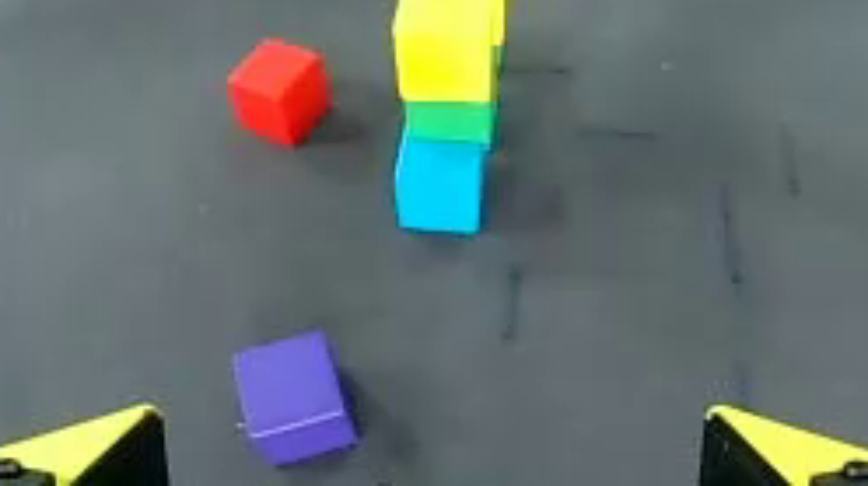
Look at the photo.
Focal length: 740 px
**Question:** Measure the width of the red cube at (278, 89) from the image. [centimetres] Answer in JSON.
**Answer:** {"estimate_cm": 4.1}

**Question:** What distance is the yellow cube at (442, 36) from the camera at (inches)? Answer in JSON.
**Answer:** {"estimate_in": 8.9}

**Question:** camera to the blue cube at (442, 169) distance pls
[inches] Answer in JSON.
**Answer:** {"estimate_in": 10.5}

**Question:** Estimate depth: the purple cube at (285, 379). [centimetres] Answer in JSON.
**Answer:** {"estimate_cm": 21.2}

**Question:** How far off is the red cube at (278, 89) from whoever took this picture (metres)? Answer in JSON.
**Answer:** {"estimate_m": 0.298}

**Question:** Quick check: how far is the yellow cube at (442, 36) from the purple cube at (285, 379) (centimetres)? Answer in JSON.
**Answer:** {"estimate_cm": 11.6}

